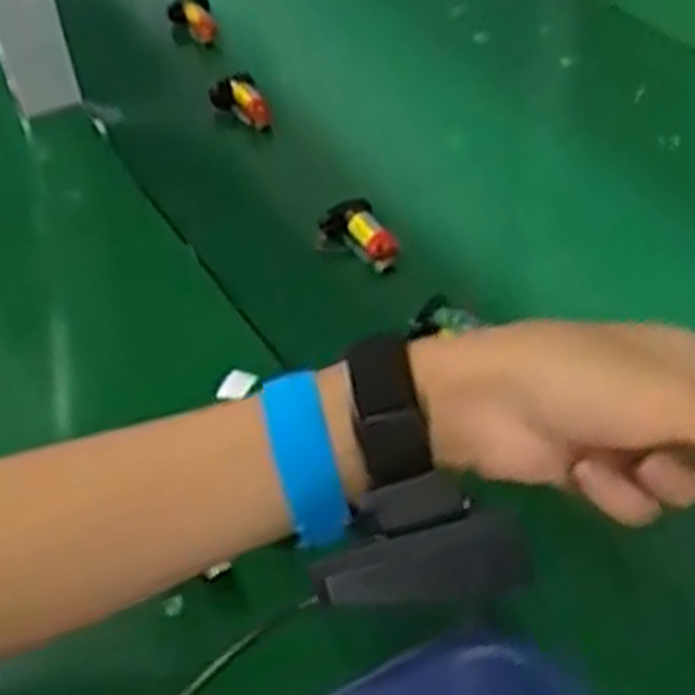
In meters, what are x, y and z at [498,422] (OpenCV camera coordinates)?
(0.051, 0.026, 0.361)

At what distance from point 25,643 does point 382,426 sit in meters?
0.146

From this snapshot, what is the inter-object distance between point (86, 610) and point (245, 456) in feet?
0.253

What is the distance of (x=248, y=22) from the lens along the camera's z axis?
107.3 centimetres

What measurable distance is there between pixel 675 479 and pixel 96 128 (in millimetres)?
470

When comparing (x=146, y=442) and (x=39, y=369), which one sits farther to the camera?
(x=39, y=369)

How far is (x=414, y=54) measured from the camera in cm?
108.8

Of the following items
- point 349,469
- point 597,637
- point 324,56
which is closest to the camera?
point 349,469

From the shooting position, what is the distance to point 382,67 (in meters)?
1.117

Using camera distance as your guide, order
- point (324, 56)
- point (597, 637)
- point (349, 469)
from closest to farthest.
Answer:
1. point (349, 469)
2. point (597, 637)
3. point (324, 56)

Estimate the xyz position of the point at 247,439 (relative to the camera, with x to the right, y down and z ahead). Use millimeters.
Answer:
(-34, 32, 368)

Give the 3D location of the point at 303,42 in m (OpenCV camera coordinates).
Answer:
(-0.044, -0.308, 1.086)

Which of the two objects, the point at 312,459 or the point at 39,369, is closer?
the point at 312,459

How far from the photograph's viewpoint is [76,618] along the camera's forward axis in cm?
37.2

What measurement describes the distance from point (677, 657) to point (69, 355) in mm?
427

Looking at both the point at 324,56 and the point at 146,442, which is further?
the point at 324,56

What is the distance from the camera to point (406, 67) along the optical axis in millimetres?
1094

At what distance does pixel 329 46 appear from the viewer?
1.093 meters

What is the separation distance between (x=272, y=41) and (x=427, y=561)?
83.2 centimetres

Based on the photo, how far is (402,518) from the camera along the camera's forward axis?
34.1 centimetres

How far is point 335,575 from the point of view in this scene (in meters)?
0.338

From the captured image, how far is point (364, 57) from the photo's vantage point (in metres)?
1.114

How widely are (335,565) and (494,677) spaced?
9.6 cm
